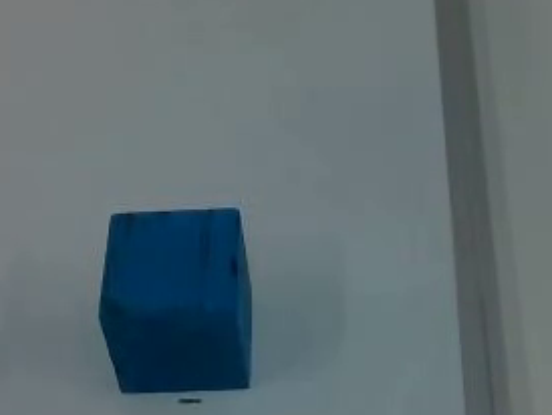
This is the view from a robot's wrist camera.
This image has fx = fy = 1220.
Prompt: Turning the image 90 degrees counterclockwise, in which half would the blue cube seen at (178, 289) land, top or bottom?
Response: bottom

Prompt: Suppose the blue cube seen at (178, 289) gets flicked horizontally so it crosses the whole picture before leaving. Does it go right or left?
Response: right

